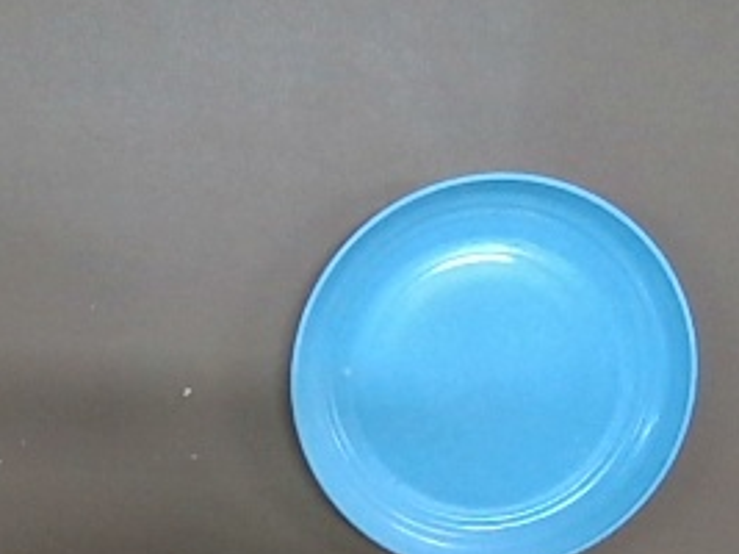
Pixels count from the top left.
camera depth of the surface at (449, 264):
54.0 cm
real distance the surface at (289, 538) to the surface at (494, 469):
11.1 cm
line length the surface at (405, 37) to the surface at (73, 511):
28.7 cm
